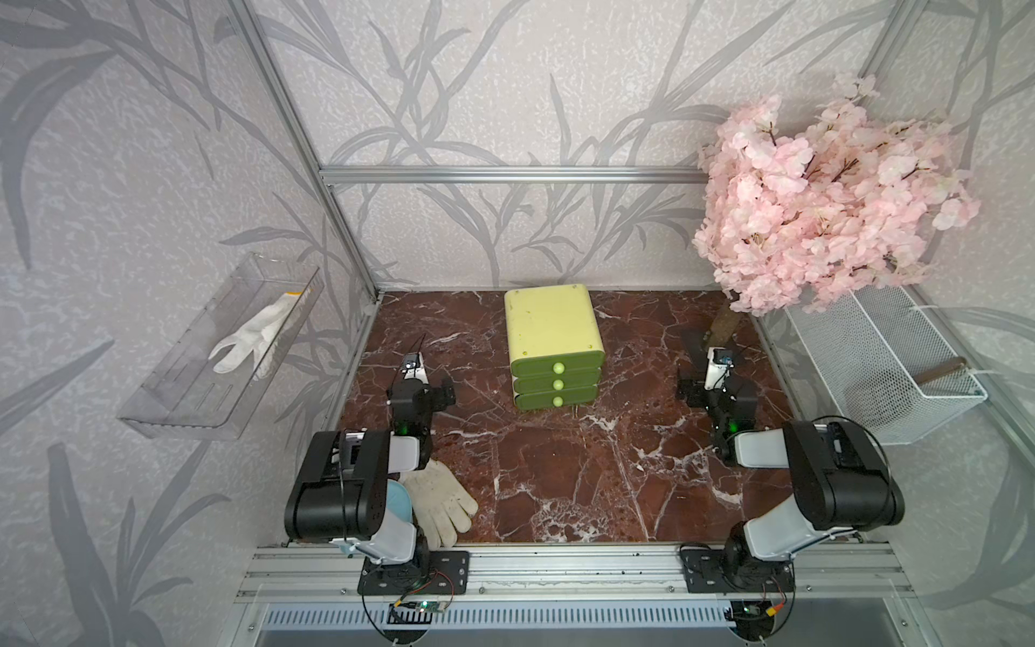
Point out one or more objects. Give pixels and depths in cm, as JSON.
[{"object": "white wire basket", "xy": [882, 359], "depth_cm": 64.5}, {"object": "brush in basket", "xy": [875, 403], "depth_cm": 87.2}, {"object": "pink cherry blossom tree", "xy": [800, 212], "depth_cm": 68.1}]
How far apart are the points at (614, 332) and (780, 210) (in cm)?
55.5
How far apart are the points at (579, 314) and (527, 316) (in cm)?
11.6
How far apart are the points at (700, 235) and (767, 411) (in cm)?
51.2
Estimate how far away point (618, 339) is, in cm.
111.7
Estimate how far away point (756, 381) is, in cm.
103.1
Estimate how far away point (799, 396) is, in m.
1.057
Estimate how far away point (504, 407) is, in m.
0.980
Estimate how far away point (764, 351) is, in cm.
111.0
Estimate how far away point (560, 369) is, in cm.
82.6
